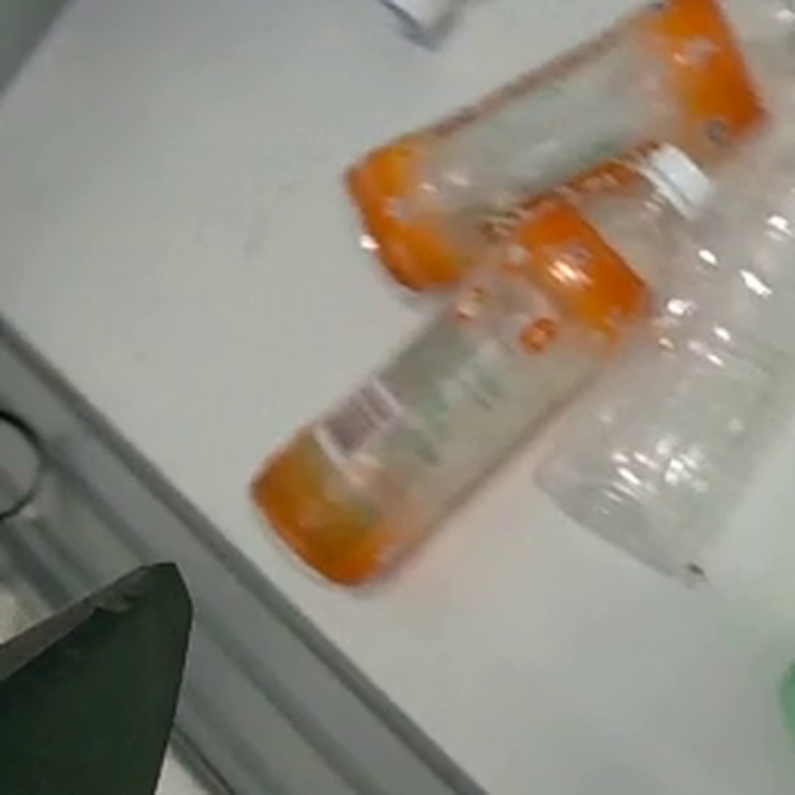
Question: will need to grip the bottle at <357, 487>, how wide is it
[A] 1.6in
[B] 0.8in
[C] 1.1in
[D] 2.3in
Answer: [D]

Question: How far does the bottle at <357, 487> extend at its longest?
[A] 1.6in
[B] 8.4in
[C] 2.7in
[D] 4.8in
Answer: [B]

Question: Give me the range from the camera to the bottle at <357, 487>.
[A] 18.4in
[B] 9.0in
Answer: [A]

